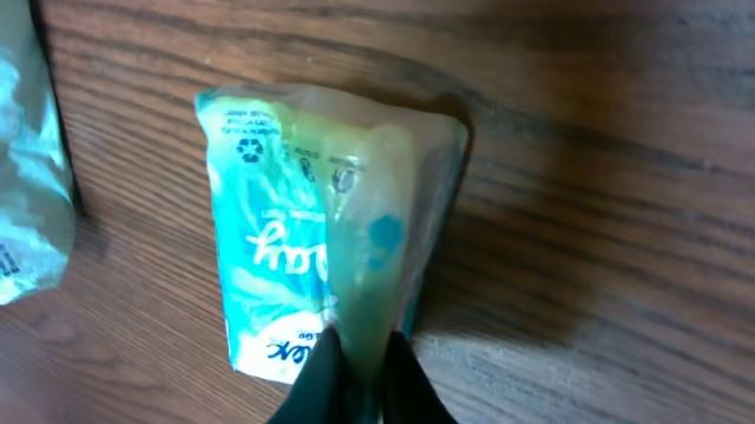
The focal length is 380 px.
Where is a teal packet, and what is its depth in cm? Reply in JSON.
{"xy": [314, 224], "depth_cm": 8.0}
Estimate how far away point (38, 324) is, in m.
0.220
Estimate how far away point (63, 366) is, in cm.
22.5
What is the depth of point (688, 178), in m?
0.068
